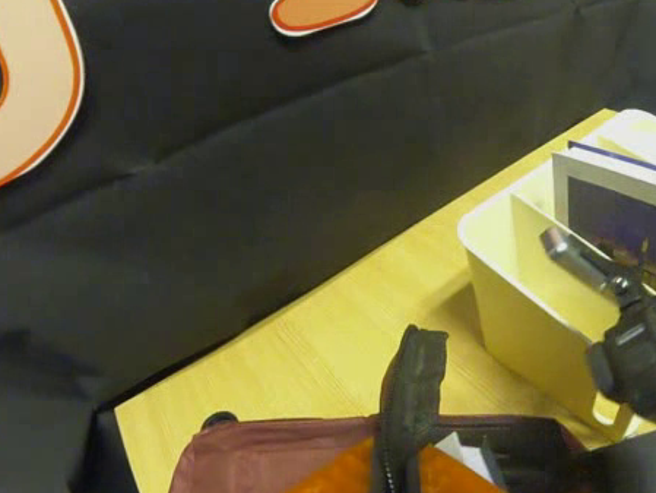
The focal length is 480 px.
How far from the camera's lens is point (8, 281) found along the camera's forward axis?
1.363 ft

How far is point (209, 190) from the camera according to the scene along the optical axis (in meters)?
0.475

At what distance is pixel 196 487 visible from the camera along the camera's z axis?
362 mm

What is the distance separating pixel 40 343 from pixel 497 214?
1.813ft

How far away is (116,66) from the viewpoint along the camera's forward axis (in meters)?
0.344

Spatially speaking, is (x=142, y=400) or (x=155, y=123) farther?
(x=142, y=400)

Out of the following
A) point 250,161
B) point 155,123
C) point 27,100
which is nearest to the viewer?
point 27,100

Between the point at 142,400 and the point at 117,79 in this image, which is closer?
the point at 117,79

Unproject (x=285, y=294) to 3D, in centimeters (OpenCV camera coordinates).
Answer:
(-5.9, 7.5, 63.9)

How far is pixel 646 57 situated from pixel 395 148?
0.684m

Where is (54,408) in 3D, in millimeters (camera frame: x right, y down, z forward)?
(-382, 245, 526)

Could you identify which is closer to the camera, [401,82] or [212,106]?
[212,106]

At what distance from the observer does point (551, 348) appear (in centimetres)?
38.7

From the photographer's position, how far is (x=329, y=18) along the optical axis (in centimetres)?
40.7

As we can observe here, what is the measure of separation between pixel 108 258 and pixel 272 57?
28.6 cm

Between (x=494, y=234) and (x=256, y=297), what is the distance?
320mm

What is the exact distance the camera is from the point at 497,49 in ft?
1.779

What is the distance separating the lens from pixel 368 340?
1.958 feet

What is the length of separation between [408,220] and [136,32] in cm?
48.1

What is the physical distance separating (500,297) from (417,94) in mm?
294

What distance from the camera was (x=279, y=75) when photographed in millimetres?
428

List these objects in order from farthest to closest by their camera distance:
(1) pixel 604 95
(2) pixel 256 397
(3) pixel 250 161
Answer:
1. (1) pixel 604 95
2. (2) pixel 256 397
3. (3) pixel 250 161

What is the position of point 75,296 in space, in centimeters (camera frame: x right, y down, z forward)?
(-28.7, 6.1, 46.9)
